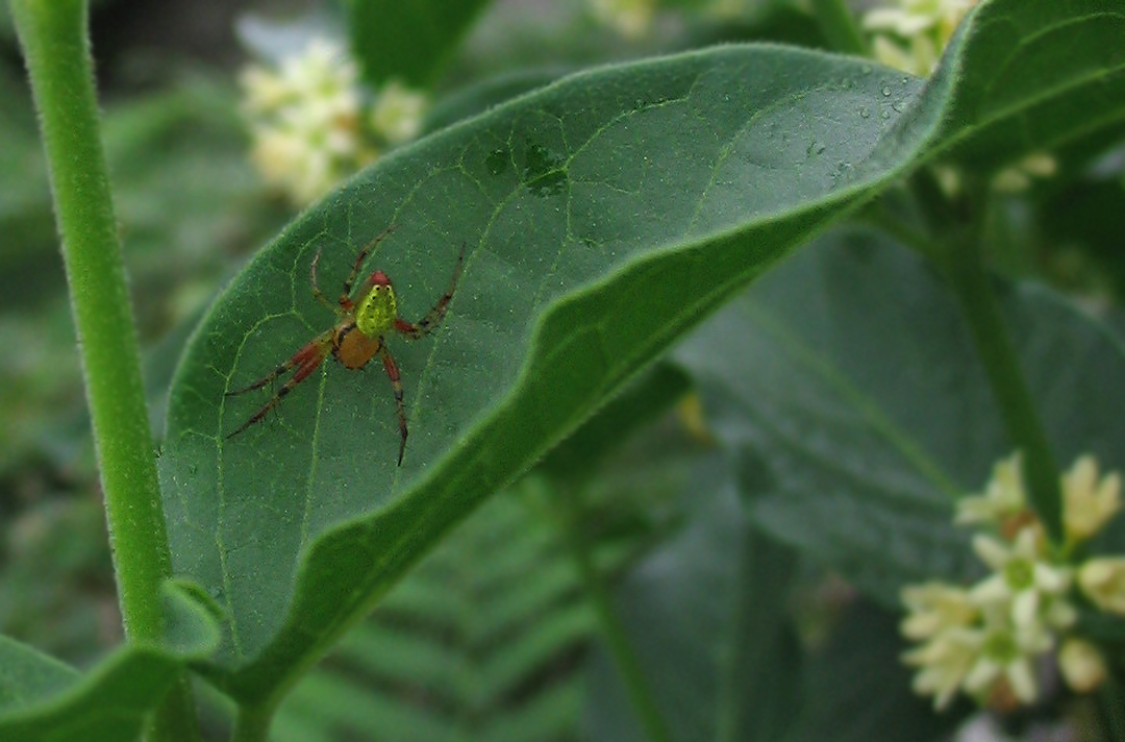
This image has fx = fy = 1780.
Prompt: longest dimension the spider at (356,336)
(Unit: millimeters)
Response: 16 mm.

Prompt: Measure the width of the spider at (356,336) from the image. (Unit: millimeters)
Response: 11 mm.

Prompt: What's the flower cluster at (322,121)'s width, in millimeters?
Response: 16 mm.

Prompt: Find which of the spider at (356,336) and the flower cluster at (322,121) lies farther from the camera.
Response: The flower cluster.

